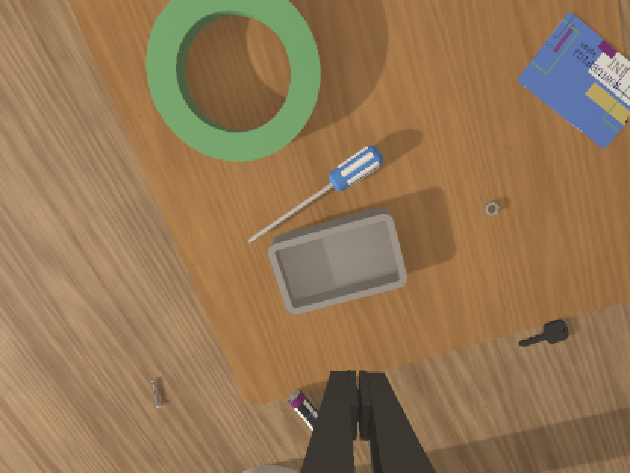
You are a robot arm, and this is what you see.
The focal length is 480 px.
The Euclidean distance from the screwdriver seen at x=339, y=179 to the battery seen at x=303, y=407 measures 198 millimetres.
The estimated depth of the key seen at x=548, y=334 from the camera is 398 millimetres.
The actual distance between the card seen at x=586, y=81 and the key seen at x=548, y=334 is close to 199 millimetres.
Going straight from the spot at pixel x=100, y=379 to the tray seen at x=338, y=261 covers 234 millimetres.
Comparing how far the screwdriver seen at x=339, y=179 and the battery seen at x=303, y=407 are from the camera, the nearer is the screwdriver.
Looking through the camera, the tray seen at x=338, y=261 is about 382 millimetres away.
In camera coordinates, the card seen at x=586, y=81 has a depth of 344 millimetres.
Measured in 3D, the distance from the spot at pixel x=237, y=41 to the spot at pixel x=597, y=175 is 283 millimetres.
